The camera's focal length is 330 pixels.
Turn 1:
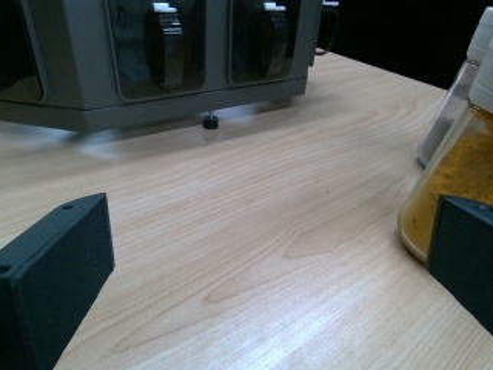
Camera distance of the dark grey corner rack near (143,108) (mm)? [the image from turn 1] 316 mm
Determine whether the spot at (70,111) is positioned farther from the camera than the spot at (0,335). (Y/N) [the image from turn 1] Y
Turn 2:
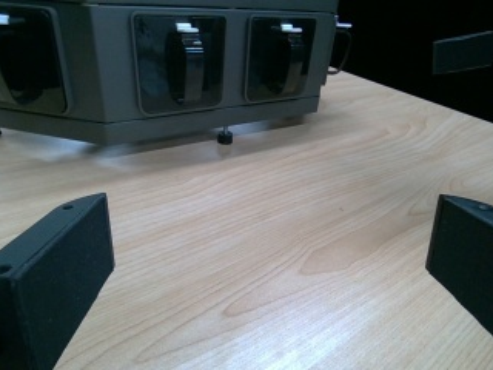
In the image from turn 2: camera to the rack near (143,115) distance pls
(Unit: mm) 309 mm
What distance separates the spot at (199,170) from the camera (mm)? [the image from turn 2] 326 mm
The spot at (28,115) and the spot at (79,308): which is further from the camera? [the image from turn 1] the spot at (28,115)
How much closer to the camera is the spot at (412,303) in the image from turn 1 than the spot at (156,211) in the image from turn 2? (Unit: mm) 66 mm
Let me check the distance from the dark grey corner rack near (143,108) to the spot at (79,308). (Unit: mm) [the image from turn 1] 265 mm
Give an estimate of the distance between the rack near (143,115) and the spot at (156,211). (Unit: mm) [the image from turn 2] 101 mm
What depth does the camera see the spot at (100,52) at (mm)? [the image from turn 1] 269 mm
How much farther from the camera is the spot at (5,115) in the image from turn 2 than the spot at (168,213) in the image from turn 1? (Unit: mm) 67 mm
